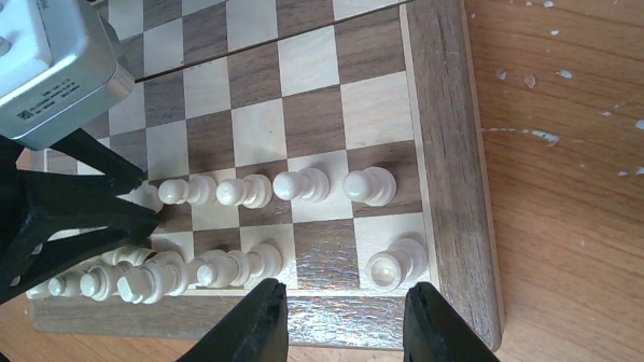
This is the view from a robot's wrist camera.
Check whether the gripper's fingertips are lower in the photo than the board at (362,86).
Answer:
yes
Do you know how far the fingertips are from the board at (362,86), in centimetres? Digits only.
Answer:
10.8
